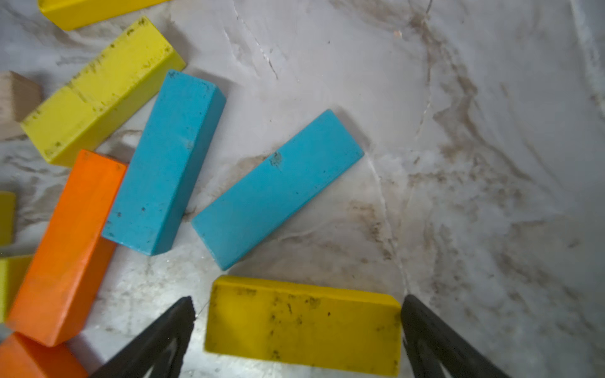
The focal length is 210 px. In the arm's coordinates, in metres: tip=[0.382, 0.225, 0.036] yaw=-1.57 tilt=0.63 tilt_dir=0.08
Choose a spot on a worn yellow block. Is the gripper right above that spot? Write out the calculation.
Worn yellow block: pixel (304, 334)
Spot straight below the gripper: (299, 308)
Error right in the picture: about 0.002 m
Error up in the picture: about -0.010 m
Picture right, in the arm's axes = (cos(yaw), sin(yaw)) = (cos(-1.57), sin(-1.57)) = (0.001, -1.000)
Picture up, in the arm's axes = (-sin(yaw), cos(yaw)) = (1.000, 0.001)
Move = error right * picture right + error up * picture up = 0.002 * (0.001, -1.000) + (-0.010) * (1.000, 0.001) = (-0.010, -0.002) m
New position = tip + move = (0.382, 0.225) + (-0.010, -0.002) = (0.372, 0.223) m
Length of the move = sqrt((-0.010)^2 + (-0.002)^2) = 0.010 m
Lined up (within 0.02 m)? 0.010 < 0.02, so yes
